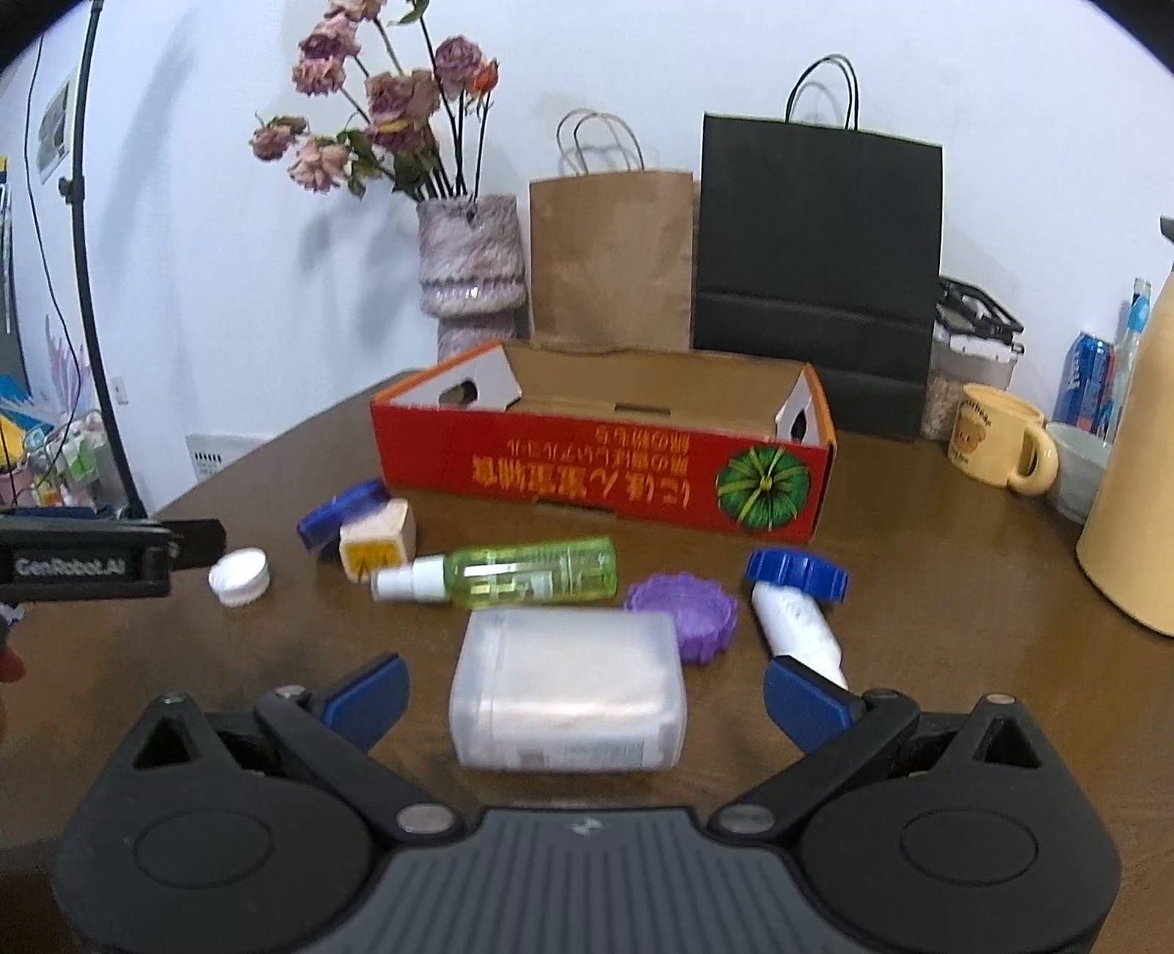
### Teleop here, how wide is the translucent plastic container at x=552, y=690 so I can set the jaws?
To grasp the translucent plastic container at x=552, y=690, the gripper must open about 0.082 m.

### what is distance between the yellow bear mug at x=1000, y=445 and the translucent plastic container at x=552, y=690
The segment joining the yellow bear mug at x=1000, y=445 and the translucent plastic container at x=552, y=690 has a length of 0.474 m.

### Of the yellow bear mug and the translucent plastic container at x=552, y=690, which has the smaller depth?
Comparing the yellow bear mug with the translucent plastic container at x=552, y=690, the nearer to the camera is the translucent plastic container.

